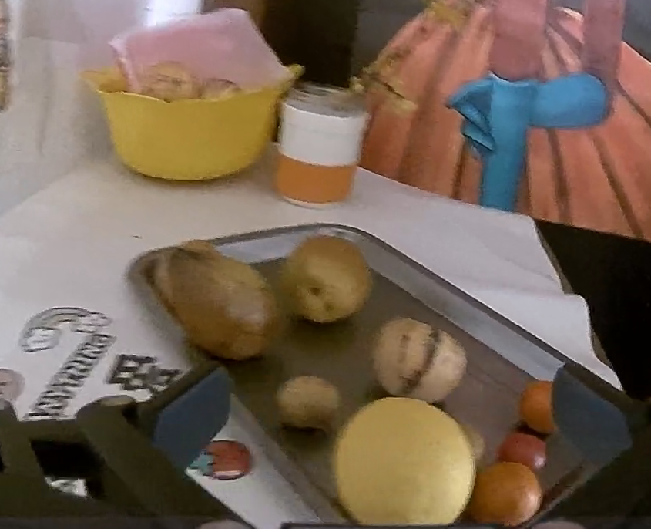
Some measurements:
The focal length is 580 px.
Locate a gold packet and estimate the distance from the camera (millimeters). I don't see a gold packet.
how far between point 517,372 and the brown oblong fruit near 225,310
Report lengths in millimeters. 182 millimeters.
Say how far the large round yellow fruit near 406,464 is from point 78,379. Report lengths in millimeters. 176 millimeters.
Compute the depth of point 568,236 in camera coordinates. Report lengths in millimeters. 897 millimeters.
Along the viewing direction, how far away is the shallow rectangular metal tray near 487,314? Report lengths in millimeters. 374 millimeters.
